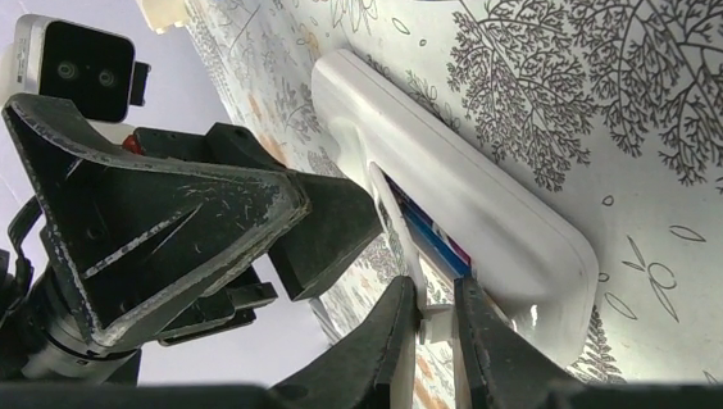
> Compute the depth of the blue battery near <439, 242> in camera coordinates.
Its depth is about 6.4 inches.
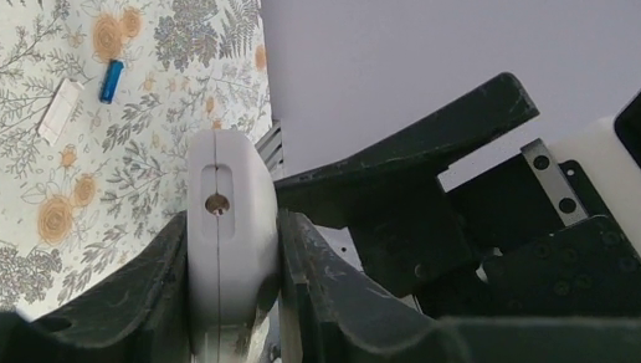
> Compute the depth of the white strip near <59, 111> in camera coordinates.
Its depth is about 16.6 inches.
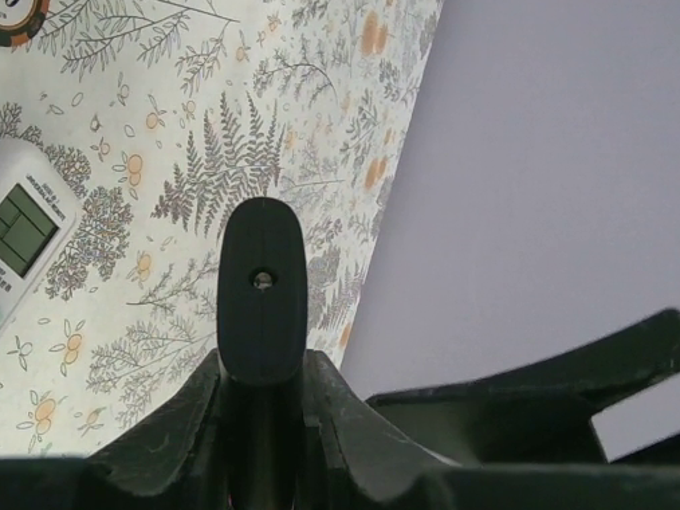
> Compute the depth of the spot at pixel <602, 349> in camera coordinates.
Its depth is about 8.8 inches.
